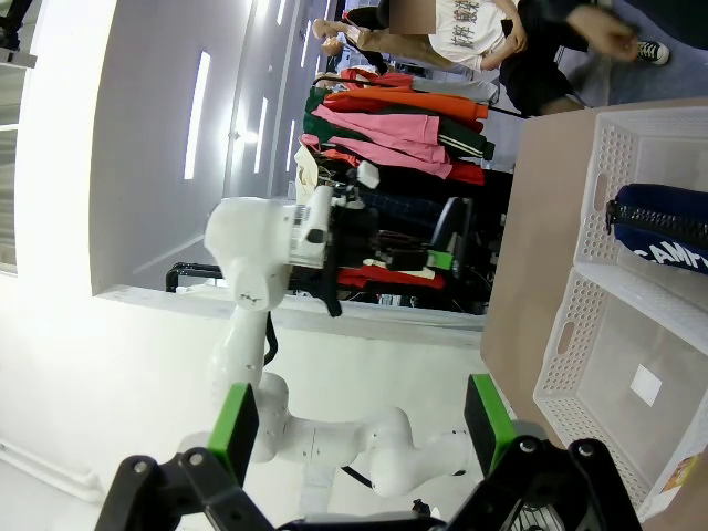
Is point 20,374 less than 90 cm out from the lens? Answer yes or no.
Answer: No.
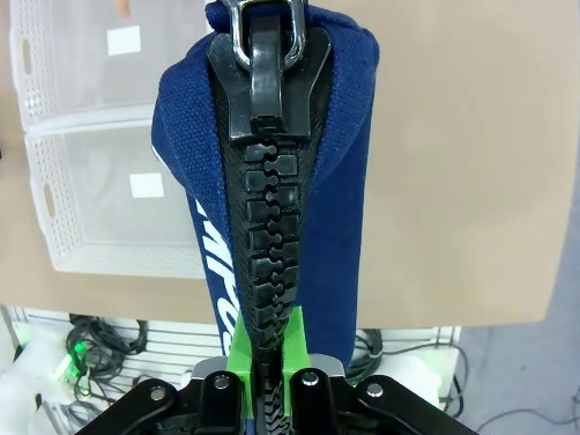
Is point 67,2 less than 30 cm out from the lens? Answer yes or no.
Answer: No.
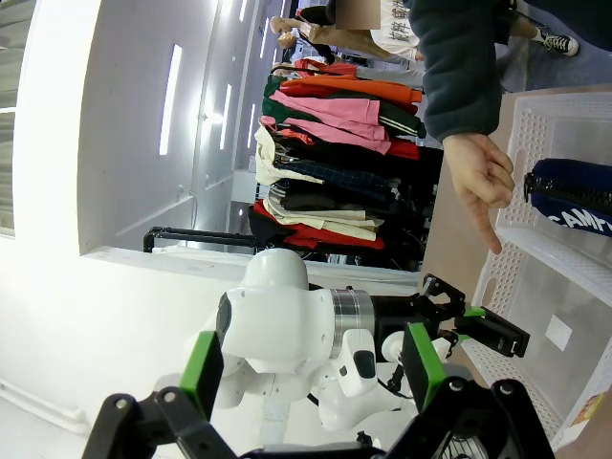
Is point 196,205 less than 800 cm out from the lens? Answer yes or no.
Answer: Yes.
